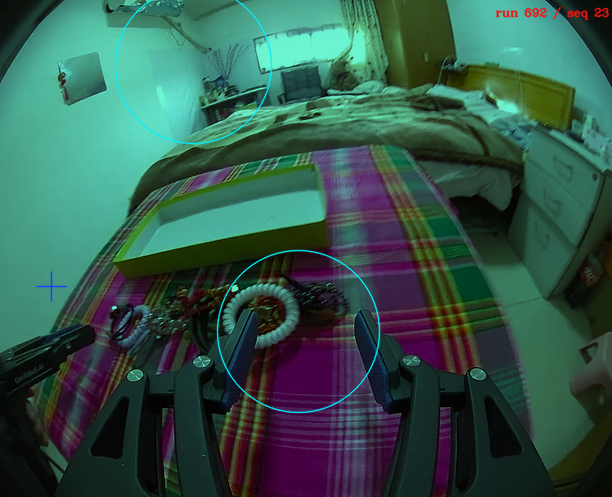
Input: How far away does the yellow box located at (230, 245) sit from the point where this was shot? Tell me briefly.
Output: It's 0.22 meters away.
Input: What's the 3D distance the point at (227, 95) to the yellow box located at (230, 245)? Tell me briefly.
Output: It comes to 2.88 meters.
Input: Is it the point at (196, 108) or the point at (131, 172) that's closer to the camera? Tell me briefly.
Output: The point at (131, 172) sits closer.
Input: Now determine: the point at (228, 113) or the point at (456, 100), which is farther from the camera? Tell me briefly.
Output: My answer is the point at (228, 113).
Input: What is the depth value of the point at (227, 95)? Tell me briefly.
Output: I'd say 2.21 meters.
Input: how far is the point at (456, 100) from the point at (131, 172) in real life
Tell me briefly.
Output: roughly 2.23 meters
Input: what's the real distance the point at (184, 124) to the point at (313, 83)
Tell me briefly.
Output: I'd say 1.50 meters.
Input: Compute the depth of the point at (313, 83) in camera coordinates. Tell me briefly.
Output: It's roughly 2.16 meters from the lens.
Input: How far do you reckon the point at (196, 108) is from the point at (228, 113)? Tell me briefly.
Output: Estimated: 0.40 meters.
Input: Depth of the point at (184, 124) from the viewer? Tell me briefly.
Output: 1.91 meters.
